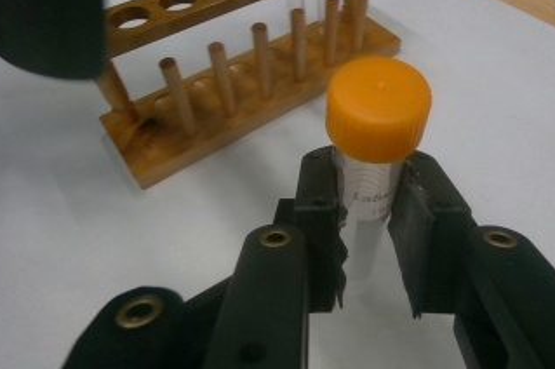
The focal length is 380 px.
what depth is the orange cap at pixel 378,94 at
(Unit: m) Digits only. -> 0.059
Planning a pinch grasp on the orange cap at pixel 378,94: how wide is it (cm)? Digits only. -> 1.6
